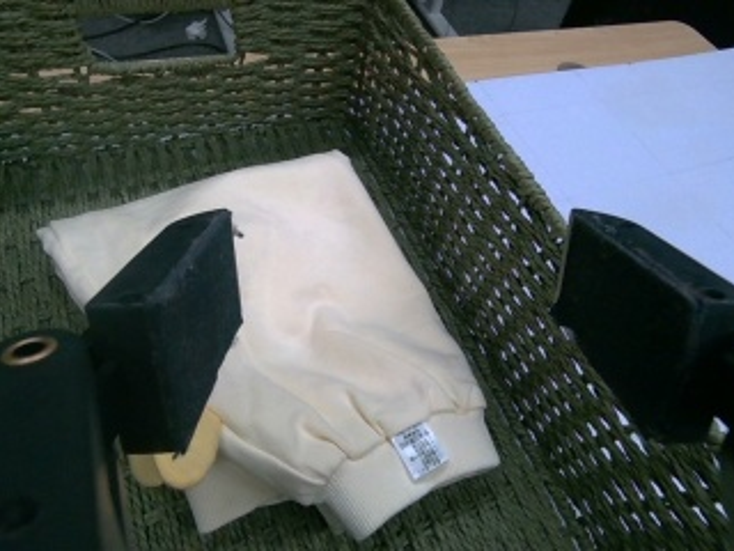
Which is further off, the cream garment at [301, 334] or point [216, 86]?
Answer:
Point [216, 86].
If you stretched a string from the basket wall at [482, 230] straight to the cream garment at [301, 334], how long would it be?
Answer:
~107 millimeters.
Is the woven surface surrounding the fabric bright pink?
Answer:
No, the woven surface is dark green.
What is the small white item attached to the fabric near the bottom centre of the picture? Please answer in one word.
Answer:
Label
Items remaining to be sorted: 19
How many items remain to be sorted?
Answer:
There are 19 items remaining to be sorted.
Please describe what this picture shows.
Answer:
The picture shows a folded cream garment with ribbed edging lying in a dark green woven basket, with two black gripper fingers in the foreground.
